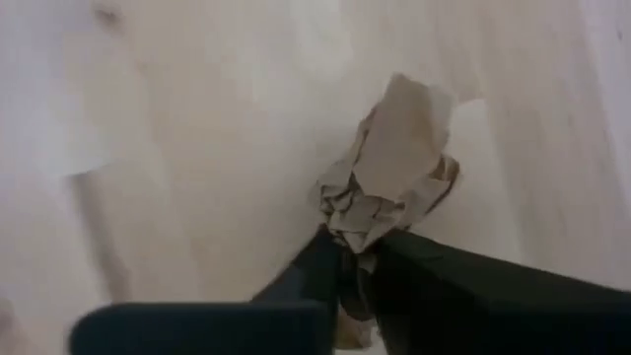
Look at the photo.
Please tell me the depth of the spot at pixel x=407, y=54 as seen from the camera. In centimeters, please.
13.0 cm.
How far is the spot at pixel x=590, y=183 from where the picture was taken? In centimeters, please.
12.9 cm.
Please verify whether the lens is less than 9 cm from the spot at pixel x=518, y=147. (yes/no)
No.
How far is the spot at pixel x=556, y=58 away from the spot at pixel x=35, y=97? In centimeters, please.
22.4 cm.
